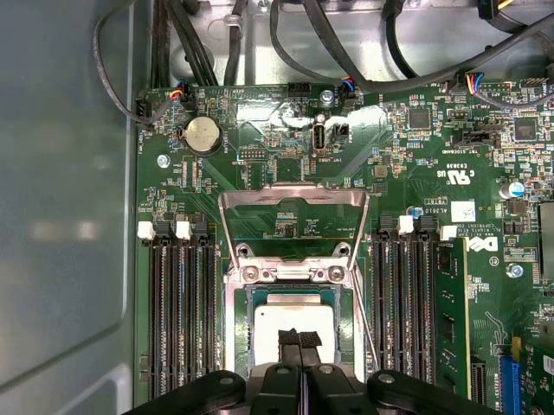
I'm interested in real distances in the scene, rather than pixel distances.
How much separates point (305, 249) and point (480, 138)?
0.11 m

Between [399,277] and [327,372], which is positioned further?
[399,277]

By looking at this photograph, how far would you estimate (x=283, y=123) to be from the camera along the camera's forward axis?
0.646 feet

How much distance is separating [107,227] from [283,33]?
15.6 centimetres

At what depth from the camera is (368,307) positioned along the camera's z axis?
187 millimetres

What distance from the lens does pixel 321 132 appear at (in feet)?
0.60

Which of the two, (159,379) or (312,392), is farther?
(159,379)

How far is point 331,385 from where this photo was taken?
0.10 m

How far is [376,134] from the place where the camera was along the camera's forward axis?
19.4cm

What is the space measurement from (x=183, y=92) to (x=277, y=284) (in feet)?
0.38

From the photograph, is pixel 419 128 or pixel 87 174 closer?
pixel 87 174

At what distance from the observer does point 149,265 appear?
192 mm

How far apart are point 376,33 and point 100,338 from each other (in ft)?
0.76

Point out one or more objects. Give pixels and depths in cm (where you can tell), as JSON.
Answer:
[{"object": "cpu cover", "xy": [294, 191]}, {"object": "green motherboard", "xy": [415, 173], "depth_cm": 19.2}]

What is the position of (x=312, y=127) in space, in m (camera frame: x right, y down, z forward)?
(0.019, -0.046, 0.184)

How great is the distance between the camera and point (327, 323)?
18.1 centimetres

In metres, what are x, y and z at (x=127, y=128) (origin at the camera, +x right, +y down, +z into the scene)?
(-0.085, -0.048, 0.193)

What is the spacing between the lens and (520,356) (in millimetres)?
171
